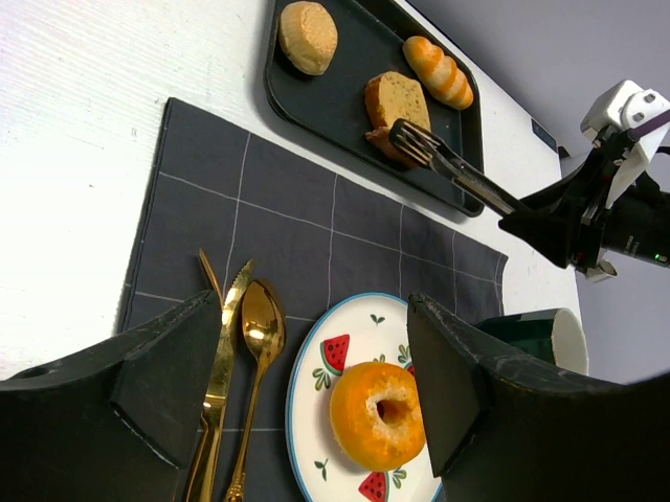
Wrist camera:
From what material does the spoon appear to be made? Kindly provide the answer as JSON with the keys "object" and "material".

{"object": "spoon", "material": "gold-coloured metal"}

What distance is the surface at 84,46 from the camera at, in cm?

28.1

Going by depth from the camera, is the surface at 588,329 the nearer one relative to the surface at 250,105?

No.

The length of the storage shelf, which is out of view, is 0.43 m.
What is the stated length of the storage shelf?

0.43 m

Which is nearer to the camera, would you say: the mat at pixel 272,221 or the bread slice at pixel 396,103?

mat

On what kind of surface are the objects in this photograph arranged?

The objects are arranged on a white tabletop, part of which is covered by a dark placemat.

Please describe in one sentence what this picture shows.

A robotic gripper holds a dark utensil against a piece of bread on a black tray, while a plate with a ring-shaped bread roll and gold-coloured cutlery lie on a dark mat nearby.

